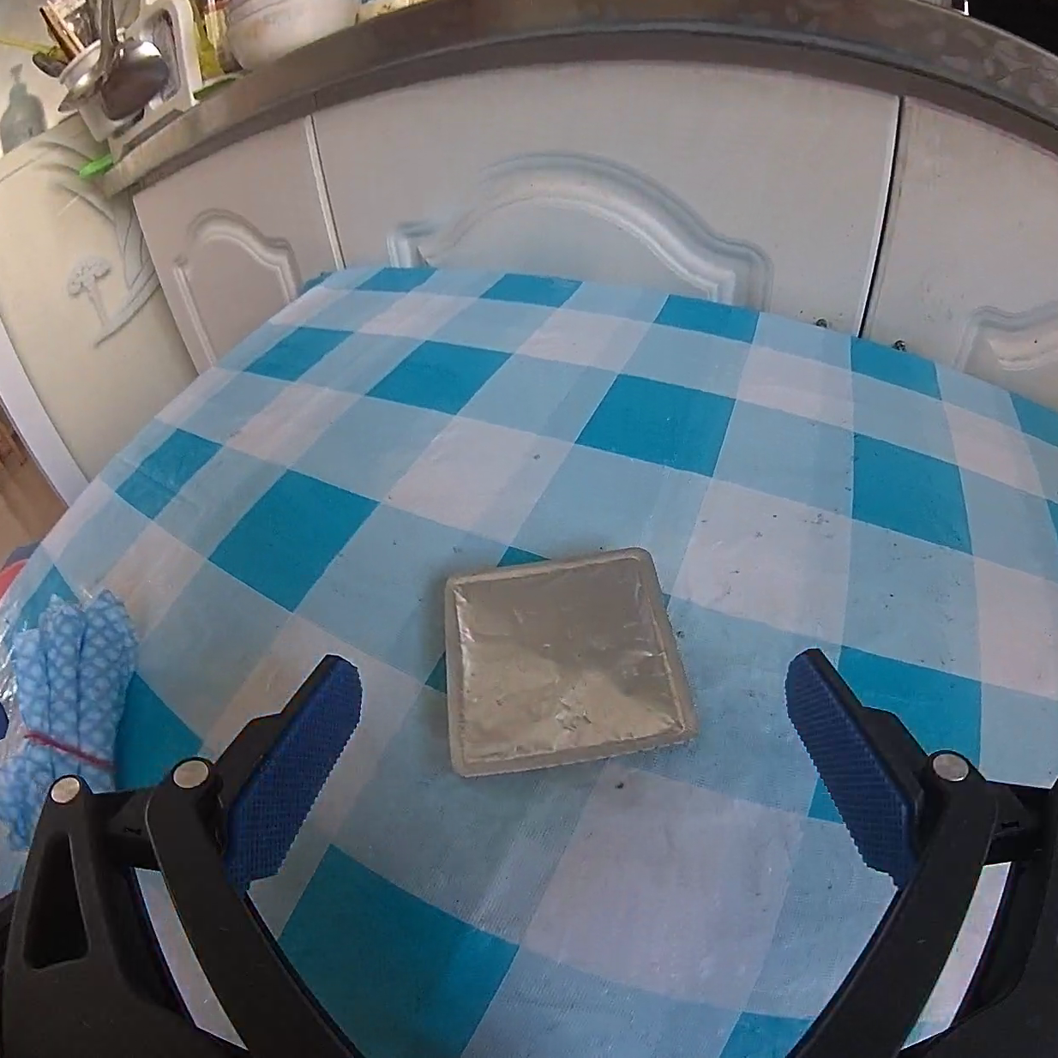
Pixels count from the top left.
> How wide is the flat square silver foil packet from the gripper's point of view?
6.4 cm
